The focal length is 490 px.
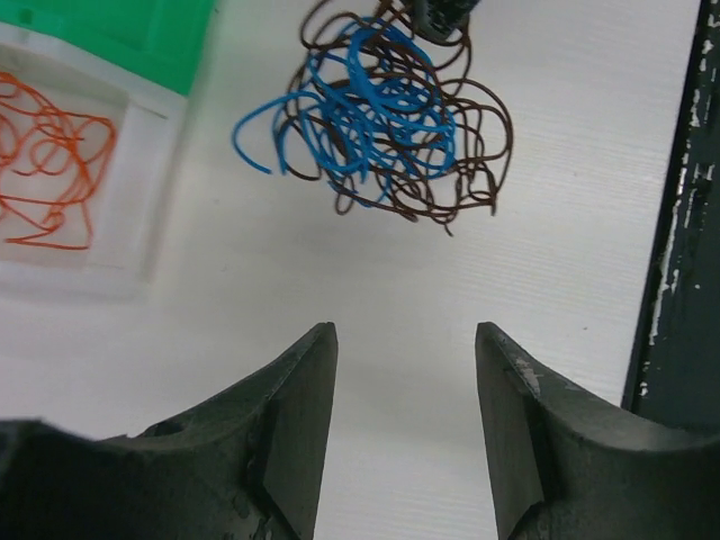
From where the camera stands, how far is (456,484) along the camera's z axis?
0.309 meters

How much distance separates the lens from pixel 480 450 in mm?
308

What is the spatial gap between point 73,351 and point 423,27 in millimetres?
300

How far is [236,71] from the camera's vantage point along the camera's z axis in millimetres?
320

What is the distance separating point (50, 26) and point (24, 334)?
0.627ft

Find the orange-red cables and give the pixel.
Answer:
(11, 141)

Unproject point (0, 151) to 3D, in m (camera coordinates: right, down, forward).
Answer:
(-0.224, -0.075, 0.329)

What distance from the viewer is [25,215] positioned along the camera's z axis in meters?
0.327

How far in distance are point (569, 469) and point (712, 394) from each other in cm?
31.2

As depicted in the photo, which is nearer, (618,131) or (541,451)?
(541,451)

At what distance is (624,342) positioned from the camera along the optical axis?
29.9cm

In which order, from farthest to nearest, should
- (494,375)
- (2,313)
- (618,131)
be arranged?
1. (2,313)
2. (618,131)
3. (494,375)

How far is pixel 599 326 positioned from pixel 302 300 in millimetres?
193

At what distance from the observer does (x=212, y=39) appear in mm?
321

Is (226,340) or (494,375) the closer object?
(494,375)

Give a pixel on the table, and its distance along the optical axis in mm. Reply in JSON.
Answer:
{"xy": [264, 281], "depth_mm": 319}

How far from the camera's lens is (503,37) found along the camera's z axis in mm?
305

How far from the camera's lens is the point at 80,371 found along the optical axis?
33.0cm

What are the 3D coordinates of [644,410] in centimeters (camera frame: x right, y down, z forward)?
(18.5, 9.1, 29.7)

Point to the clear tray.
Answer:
(39,270)
